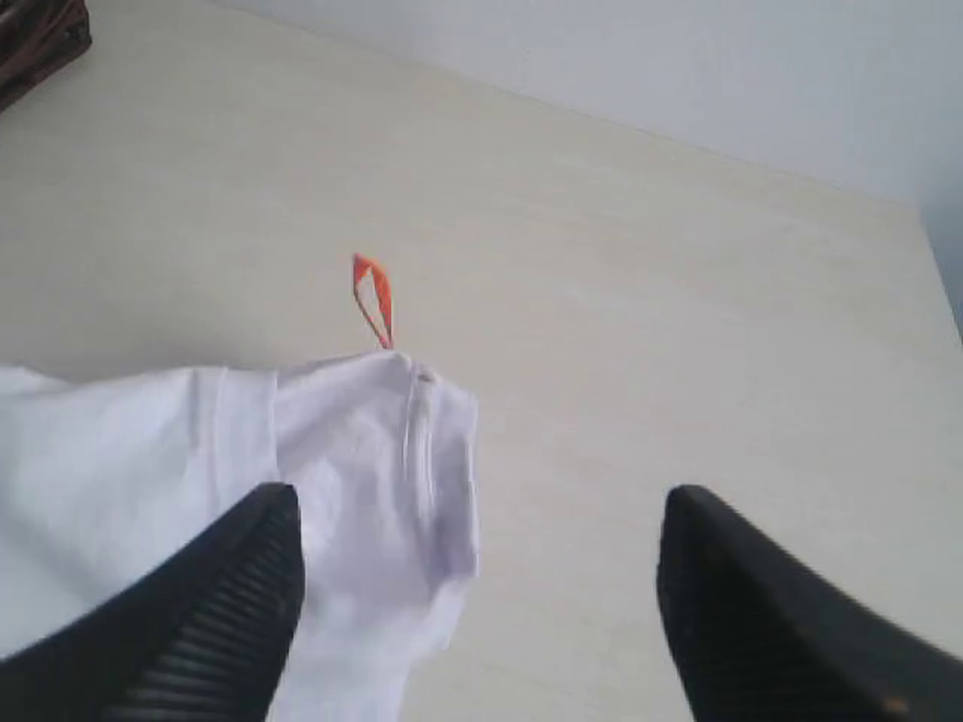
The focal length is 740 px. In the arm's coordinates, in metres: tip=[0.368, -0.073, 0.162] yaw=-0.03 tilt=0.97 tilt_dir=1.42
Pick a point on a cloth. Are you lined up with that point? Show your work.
Cloth: pixel (396, 563)
Going straight down, the gripper lands at: (373, 705)
Gap right in the picture ≈ 0.004 m
Gap up in the picture ≈ 0.051 m
Picture right, in the arm's axes = (cos(yaw), sin(yaw)) = (cos(-0.03), sin(-0.03)) = (1.000, -0.030)
Picture up, in the arm's axes = (-sin(yaw), cos(yaw)) = (0.030, 1.000)
Move = gap right × picture right + gap up × picture up = 0.004 × (1.000, -0.030) + 0.051 × (0.030, 1.000) = (0.006, 0.051) m
Goal = tip + move = (0.368, -0.073) + (0.006, 0.051) = (0.374, -0.022) m
Length of the move = √(0.006² + 0.051²) = 0.051 m
Lined up (within 0.02 m)? 0.051 ≥ 0.02, so no
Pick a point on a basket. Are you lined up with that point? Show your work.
Basket: pixel (45, 33)
Going straight down, the gripper lands at: (373, 705)
Gap right in the picture ≈ -0.204 m
Gap up in the picture ≈ 0.320 m
Picture right, in the arm's axes = (cos(yaw), sin(yaw)) = (cos(-0.03), sin(-0.03)) = (1.000, -0.030)
Picture up, in the arm's axes = (-sin(yaw), cos(yaw)) = (0.030, 1.000)
Move = gap right × picture right + gap up × picture up = -0.204 × (1.000, -0.030) + 0.320 × (0.030, 1.000) = (-0.194, 0.326) m
Goal = tip + move = (0.368, -0.073) + (-0.194, 0.326) = (0.174, 0.253) m
Length of the move = √((-0.194)² + 0.326²) = 0.379 m
Lined up (within 0.02 m)? 0.379 ≥ 0.02, so no
